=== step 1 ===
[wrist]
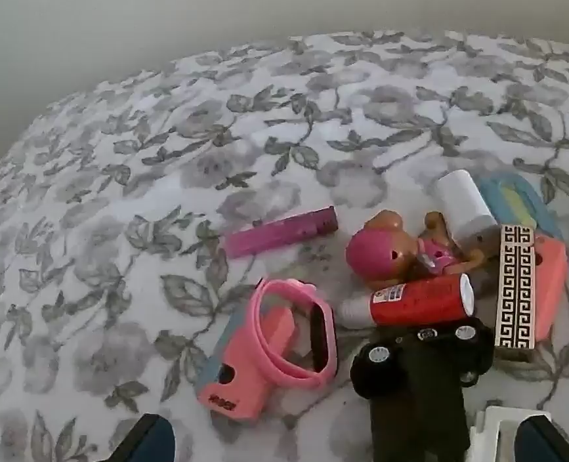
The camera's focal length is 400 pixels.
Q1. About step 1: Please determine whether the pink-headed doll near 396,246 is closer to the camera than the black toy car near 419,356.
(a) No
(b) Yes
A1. (a)

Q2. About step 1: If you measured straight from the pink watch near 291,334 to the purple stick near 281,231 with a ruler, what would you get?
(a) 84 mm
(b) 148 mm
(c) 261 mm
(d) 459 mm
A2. (a)

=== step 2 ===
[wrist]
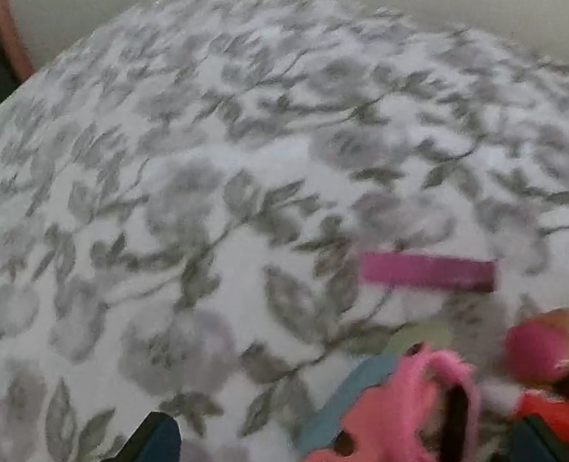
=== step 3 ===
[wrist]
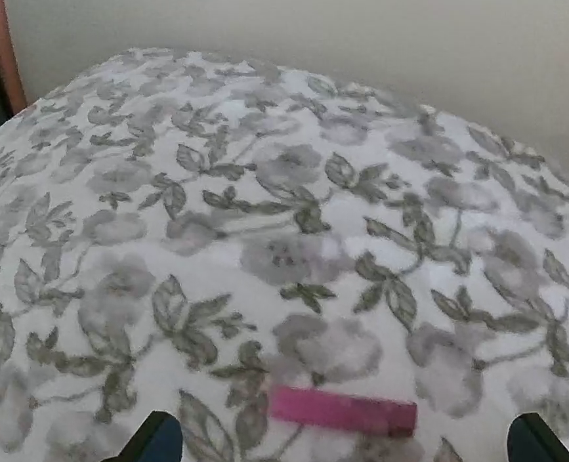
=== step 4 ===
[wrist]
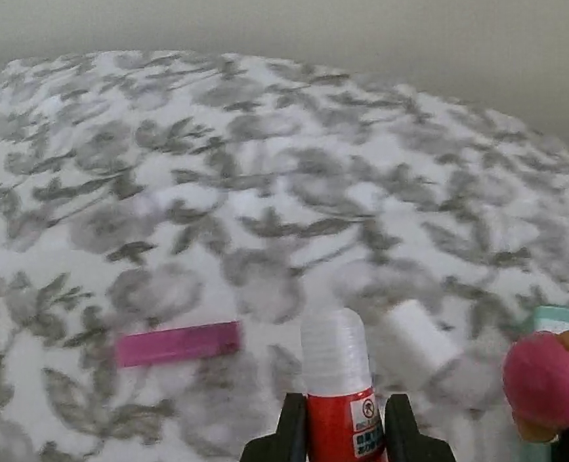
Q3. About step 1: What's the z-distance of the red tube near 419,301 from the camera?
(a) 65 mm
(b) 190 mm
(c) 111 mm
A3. (b)

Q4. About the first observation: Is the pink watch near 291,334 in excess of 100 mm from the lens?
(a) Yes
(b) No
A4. (a)

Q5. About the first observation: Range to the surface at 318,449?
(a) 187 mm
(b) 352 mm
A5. (a)

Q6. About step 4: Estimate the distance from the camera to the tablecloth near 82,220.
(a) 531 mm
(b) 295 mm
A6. (b)

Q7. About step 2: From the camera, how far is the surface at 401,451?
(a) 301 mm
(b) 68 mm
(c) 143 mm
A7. (c)

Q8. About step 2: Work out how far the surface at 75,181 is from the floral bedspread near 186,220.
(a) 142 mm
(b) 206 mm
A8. (a)

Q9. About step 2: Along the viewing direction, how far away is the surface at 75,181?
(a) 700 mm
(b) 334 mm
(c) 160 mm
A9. (b)

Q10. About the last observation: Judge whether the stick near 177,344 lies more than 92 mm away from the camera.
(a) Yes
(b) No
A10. (a)

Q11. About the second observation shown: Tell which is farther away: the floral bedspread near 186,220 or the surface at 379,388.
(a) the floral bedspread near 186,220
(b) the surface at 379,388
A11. (a)

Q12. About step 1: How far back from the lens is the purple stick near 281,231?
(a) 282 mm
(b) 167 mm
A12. (a)

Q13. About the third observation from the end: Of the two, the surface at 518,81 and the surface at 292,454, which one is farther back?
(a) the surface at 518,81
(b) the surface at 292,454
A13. (a)

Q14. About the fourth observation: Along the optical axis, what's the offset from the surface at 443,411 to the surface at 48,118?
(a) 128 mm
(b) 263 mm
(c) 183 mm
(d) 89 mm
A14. (c)

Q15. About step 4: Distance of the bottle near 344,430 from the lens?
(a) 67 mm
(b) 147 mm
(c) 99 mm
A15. (c)

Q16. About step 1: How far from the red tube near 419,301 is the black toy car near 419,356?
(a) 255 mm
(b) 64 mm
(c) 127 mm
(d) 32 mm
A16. (d)

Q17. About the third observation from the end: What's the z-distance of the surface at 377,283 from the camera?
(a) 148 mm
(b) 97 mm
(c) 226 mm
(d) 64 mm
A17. (c)

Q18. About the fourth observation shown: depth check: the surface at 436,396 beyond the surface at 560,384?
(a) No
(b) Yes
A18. (b)

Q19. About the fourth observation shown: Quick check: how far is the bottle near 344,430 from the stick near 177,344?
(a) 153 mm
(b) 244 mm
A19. (a)

